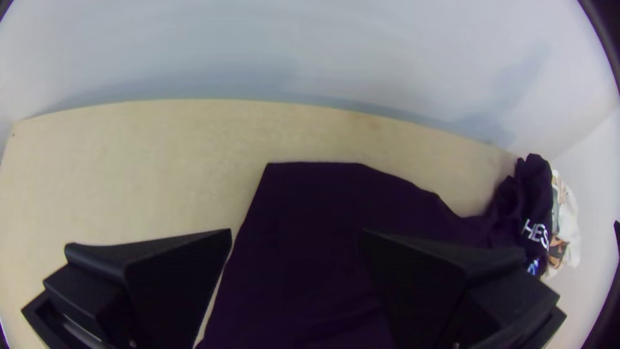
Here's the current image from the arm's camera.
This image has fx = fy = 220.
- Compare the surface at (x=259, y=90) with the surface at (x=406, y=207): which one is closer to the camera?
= surface at (x=406, y=207)
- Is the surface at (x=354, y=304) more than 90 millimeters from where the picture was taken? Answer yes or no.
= yes
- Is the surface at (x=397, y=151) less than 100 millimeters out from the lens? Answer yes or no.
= no
